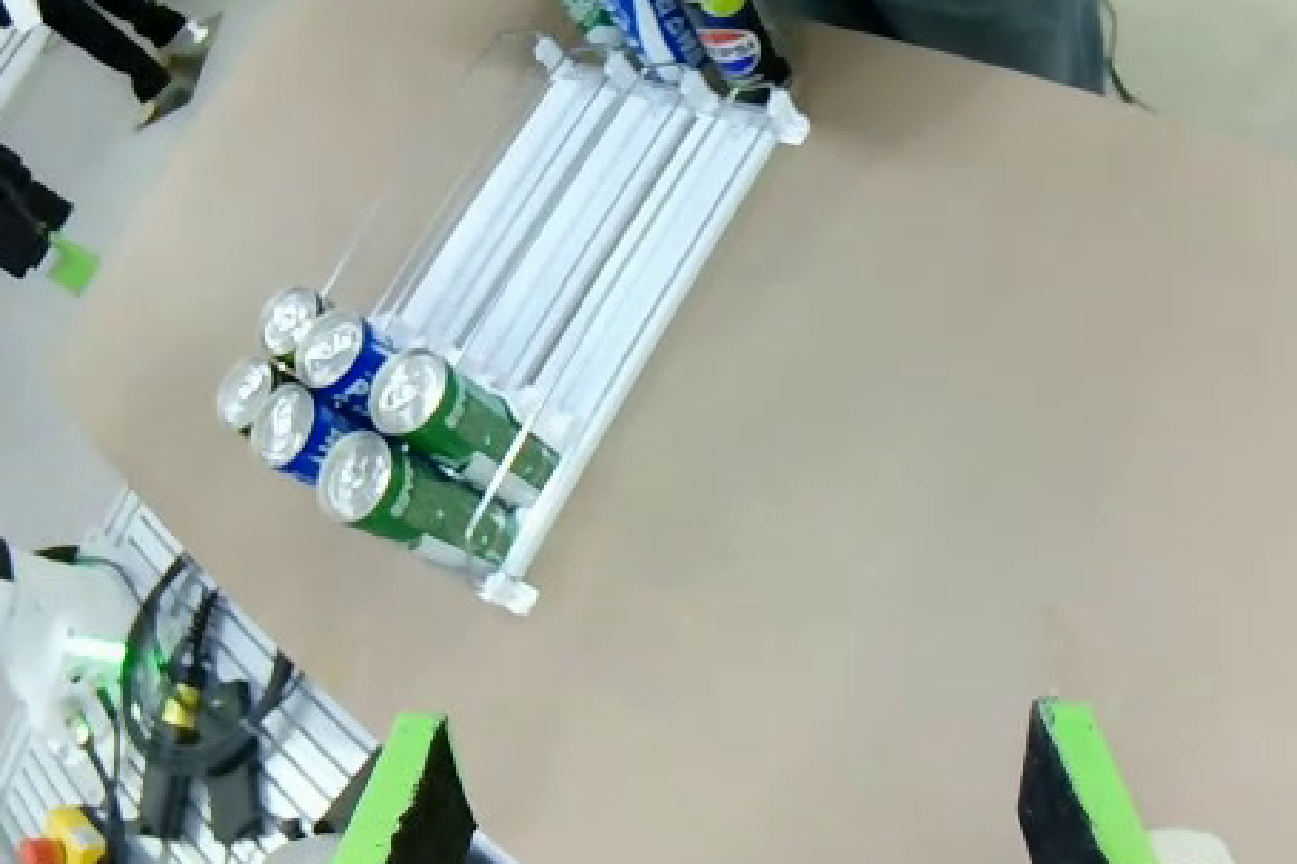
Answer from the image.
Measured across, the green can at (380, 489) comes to 1.8 in.
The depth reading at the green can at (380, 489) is 20.7 in.
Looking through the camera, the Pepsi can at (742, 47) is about 26.2 in away.
